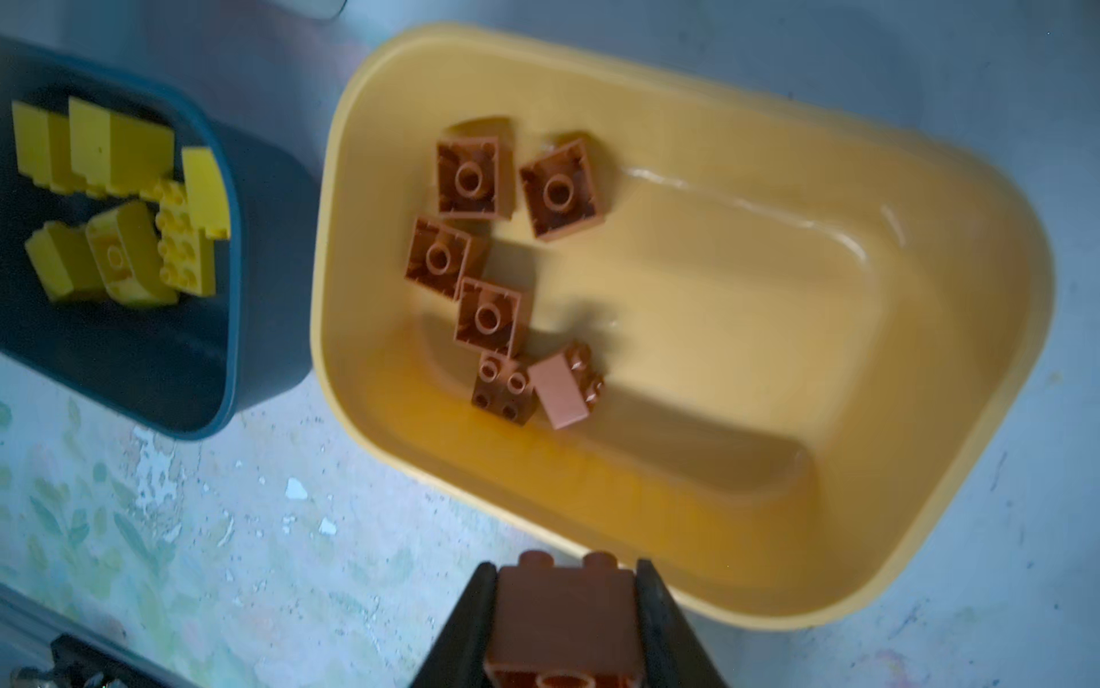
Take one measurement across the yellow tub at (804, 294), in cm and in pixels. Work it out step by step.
True size ≈ 24.8 cm
Opposite edges: (318, 243), (997, 425)
Size in pixels = √((997 − 318)² + (425 − 243)²) = 703 px
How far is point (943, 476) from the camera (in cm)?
12.6
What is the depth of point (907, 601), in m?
0.196
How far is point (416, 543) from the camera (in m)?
0.270
